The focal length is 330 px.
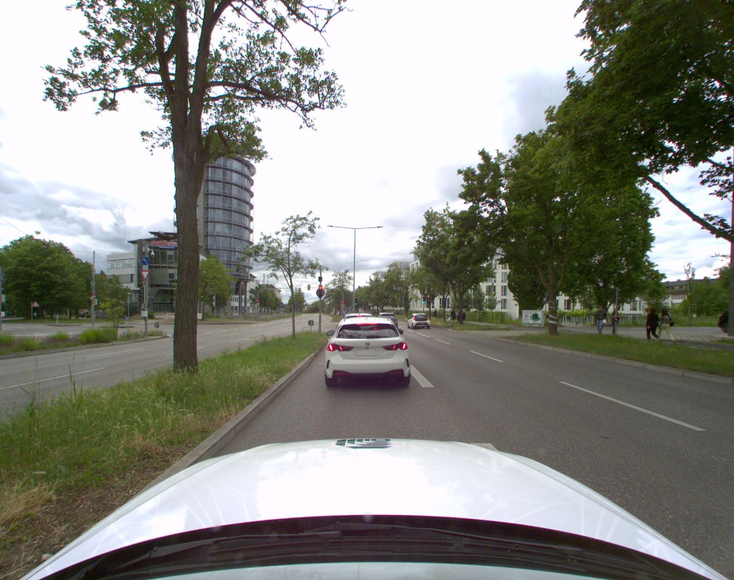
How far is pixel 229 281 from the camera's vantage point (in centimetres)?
5347

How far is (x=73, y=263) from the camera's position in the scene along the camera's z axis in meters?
52.6

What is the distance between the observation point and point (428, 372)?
8.55 meters

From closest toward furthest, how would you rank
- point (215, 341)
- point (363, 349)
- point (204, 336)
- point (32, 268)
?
point (363, 349) → point (215, 341) → point (204, 336) → point (32, 268)

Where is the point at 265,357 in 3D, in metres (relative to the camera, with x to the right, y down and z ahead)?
(-2.98, 1.95, 9.61)

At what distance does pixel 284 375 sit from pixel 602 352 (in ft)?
32.3

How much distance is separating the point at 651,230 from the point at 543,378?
103 feet

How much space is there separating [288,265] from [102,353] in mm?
8807

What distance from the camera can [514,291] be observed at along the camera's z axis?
33.2 meters

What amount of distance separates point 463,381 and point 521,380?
1.29 metres

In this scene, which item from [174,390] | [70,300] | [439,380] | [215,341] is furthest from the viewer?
[70,300]

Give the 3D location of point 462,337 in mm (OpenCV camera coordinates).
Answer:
(5702, 2832, 20043)

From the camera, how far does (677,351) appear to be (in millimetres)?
10002

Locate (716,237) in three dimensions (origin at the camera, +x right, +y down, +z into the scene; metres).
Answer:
(8.86, -1.29, 8.82)

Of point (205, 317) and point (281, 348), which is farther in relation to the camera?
point (205, 317)

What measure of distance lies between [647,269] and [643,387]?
107 ft

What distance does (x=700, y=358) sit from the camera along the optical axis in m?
8.56

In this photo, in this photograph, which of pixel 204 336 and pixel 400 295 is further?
pixel 400 295

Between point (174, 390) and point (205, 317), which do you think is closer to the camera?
point (174, 390)

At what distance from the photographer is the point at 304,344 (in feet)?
43.0

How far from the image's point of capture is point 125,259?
77559 millimetres

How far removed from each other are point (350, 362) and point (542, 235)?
15.1m

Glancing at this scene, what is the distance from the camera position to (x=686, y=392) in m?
6.20
